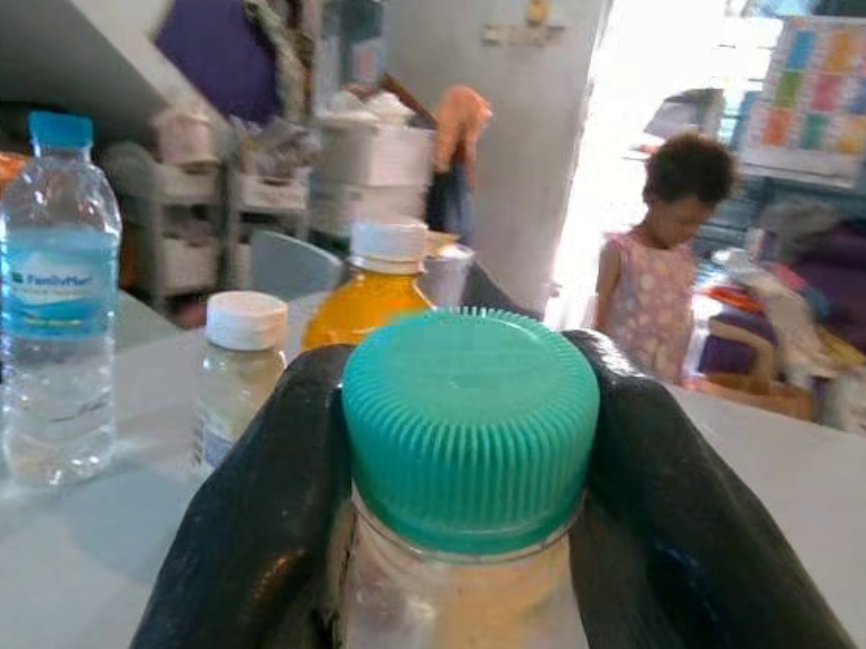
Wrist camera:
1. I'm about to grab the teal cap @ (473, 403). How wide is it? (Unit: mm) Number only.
28
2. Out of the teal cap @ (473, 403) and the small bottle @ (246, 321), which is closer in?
teal cap
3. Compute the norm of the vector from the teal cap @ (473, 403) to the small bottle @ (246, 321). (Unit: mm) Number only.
253
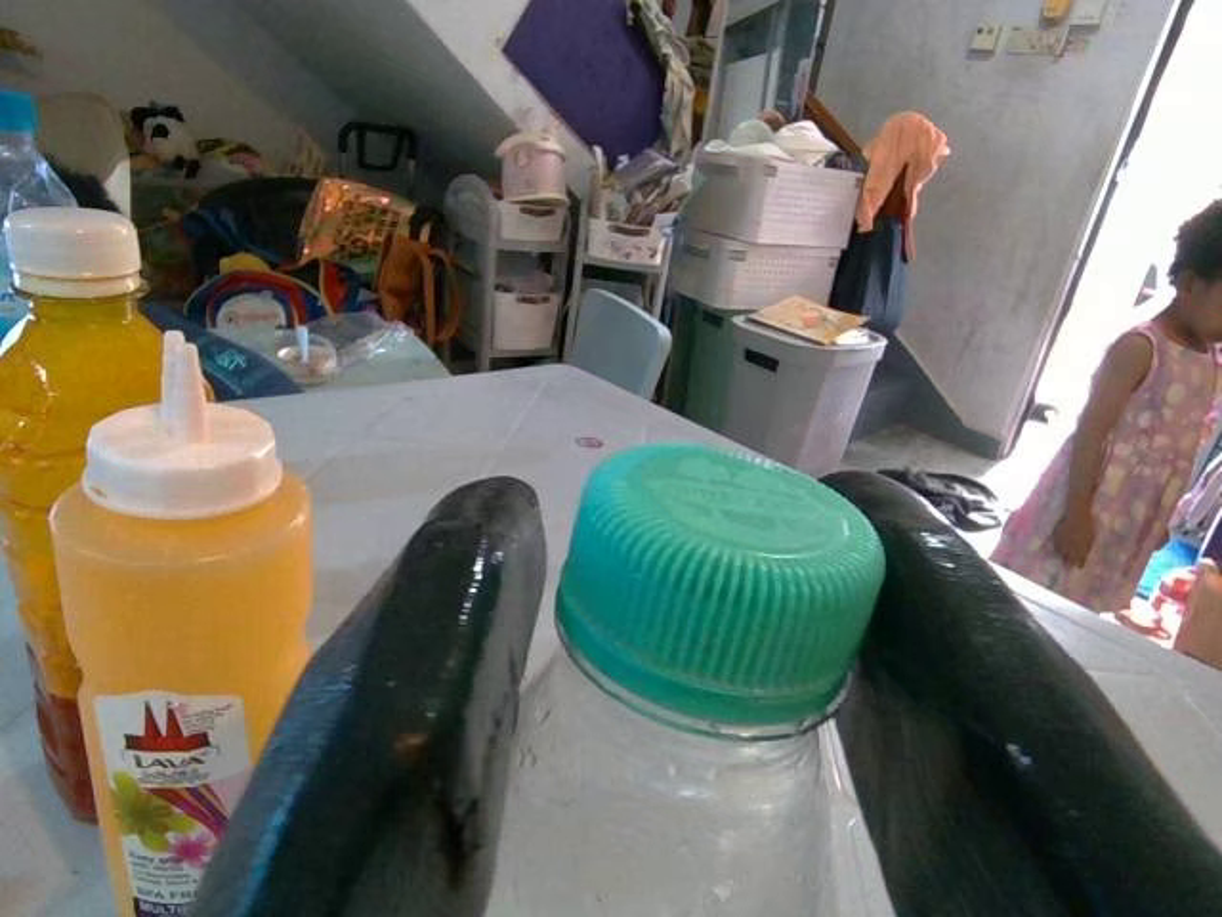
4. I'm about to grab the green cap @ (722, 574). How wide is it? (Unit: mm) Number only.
29
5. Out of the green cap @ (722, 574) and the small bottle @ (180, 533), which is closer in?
green cap
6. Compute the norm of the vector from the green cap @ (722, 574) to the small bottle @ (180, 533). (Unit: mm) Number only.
140
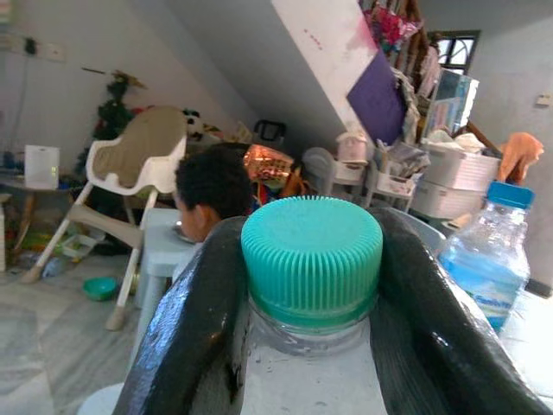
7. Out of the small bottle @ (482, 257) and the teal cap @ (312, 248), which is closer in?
teal cap
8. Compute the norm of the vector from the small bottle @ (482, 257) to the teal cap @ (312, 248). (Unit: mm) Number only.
247
